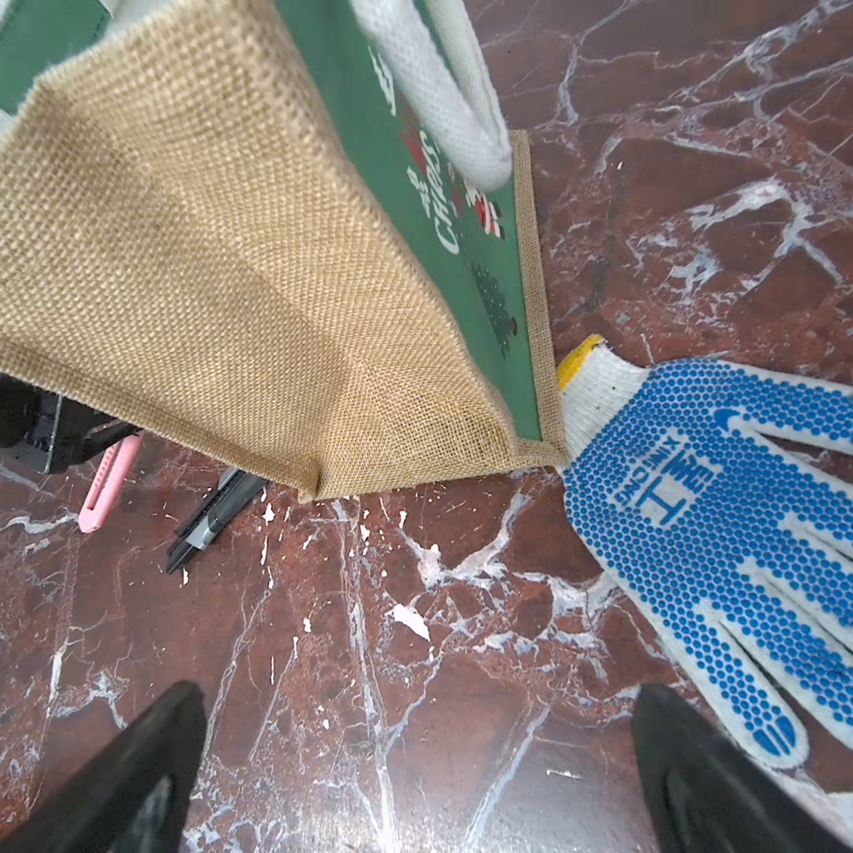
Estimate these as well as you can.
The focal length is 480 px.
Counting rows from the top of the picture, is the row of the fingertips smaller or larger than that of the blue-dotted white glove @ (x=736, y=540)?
Larger
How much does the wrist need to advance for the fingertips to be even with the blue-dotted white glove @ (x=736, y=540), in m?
About 0.127 meters
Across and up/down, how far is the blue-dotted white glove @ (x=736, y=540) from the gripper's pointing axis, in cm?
Right by 15.7 centimeters, down by 6.3 centimeters
